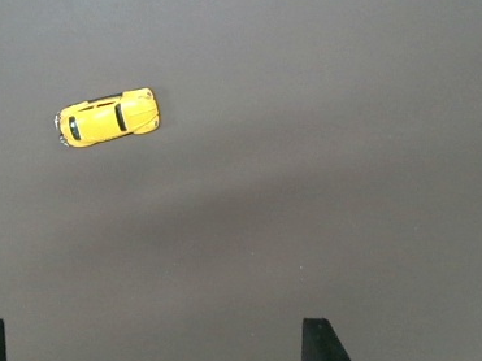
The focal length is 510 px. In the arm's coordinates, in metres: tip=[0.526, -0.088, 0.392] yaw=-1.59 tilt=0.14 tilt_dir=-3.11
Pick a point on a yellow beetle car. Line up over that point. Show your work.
Yellow beetle car: at (112, 117)
Spot straight below the gripper: (174, 110)
Offset right in the picture ≈ -0.064 m
Offset up in the picture ≈ 0.000 m
Picture right, in the arm's axes = (cos(yaw), sin(yaw)) = (cos(-1.59), sin(-1.59)) = (-0.019, -1.000)
Picture up, in the arm's axes = (-sin(yaw), cos(yaw)) = (1.000, -0.019)
Move = offset right × picture right + offset up × picture up = -0.064 × (-0.019, -1.000) + 0.000 × (1.000, -0.019) = (0.001, 0.064) m
Target = tip + move = (0.526, -0.088) + (0.001, 0.064) = (0.527, -0.024) m
Distance to move = √(0.001² + 0.064²) = 0.064 m
Lined up before the move (within 0.02 m)? 0.064 ≥ 0.02, so no
